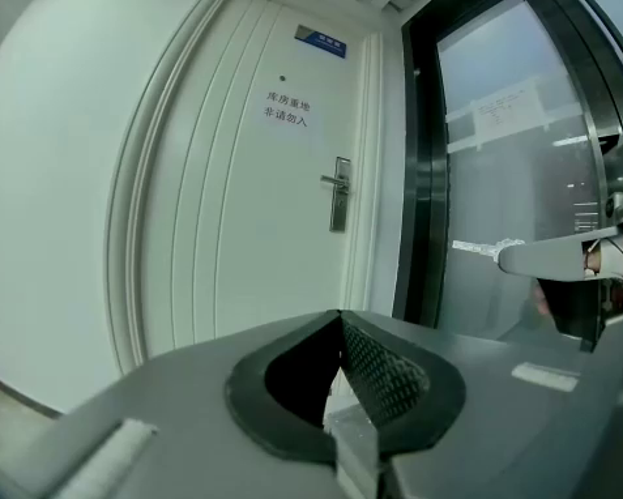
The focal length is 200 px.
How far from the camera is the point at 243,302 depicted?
2.383 ft

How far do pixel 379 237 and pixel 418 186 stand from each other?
32.3 centimetres

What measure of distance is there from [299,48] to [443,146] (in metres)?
0.88

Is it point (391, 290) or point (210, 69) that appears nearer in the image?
point (210, 69)

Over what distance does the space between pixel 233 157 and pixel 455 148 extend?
99.6 cm

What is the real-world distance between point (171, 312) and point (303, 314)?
493mm

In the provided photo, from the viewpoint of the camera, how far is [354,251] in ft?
2.72

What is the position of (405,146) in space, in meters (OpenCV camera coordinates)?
(0.493, -0.538, 0.874)

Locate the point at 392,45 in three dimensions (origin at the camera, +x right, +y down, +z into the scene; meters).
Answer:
(0.480, -1.300, 0.783)

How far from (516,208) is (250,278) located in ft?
3.39

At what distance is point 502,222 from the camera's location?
549 millimetres

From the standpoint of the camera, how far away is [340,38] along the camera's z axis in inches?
27.69

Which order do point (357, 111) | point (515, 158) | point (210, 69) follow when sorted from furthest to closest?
point (357, 111) → point (210, 69) → point (515, 158)

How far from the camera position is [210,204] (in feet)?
2.13

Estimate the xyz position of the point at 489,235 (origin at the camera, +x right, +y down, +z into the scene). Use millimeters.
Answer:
(703, -30, 602)

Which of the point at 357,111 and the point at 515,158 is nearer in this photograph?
the point at 515,158

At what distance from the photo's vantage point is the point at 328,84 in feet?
2.39

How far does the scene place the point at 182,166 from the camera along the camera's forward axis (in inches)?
23.58

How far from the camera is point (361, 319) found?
10.0 centimetres

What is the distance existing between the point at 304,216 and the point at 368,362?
2.335 feet

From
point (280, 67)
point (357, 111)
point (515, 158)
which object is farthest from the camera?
point (357, 111)

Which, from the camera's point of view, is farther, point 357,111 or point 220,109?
point 357,111

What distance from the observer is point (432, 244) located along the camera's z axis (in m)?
0.85
